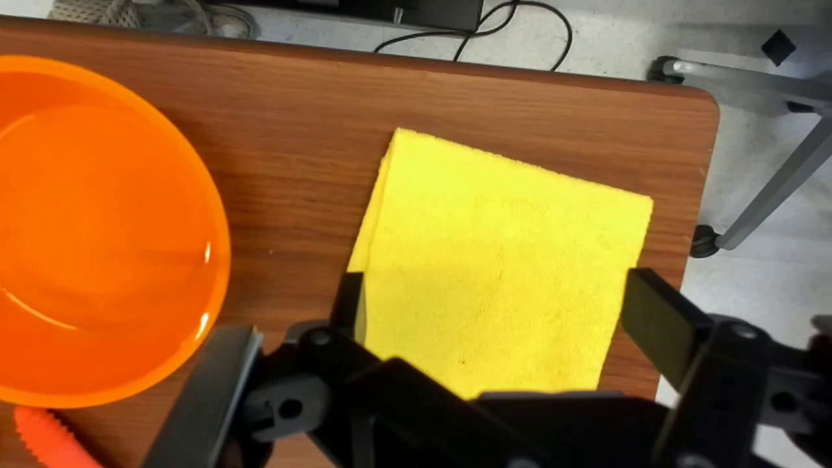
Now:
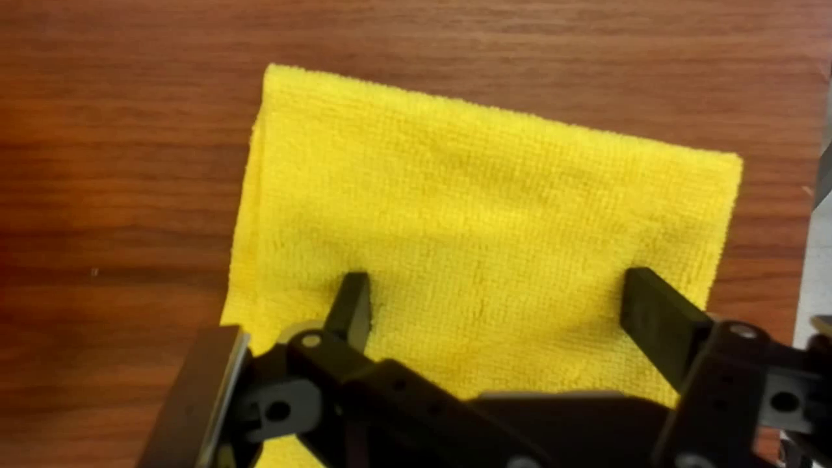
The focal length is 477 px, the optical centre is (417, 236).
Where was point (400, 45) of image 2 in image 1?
[463, 137]
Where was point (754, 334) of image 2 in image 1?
on the gripper
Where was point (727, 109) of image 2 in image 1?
[644, 190]
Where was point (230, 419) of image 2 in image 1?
on the gripper
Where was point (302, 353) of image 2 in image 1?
on the gripper
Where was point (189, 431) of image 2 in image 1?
on the gripper
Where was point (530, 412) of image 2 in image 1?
on the gripper
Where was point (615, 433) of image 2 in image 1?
on the gripper
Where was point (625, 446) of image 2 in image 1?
on the gripper
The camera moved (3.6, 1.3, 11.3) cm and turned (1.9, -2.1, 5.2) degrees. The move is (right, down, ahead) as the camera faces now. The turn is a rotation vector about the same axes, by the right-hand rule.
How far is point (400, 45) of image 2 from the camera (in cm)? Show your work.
Same point in image 1: (463, 137)
Lens distortion: small
Corrected for the turn = (463, 137) rotated by (-1.9, 2.1, -5.2) degrees = (472, 148)
Parallax in y = 148 - 45 = 103 px
Pixels from centre = 148 - 236 = -88 px
Depth = (focal length × move down - pixels from centre × move ahead) / parallax = (477 × 1.3 - (-88) × 11.3) / 103 = (620.1 - (-994.4)) / 103 = 1614.5 / 103 = 15.7 cm
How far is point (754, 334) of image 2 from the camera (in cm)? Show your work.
Same point in image 1: it moves with the camera, so can't triangulate
Depth ≈ 11.5 cm
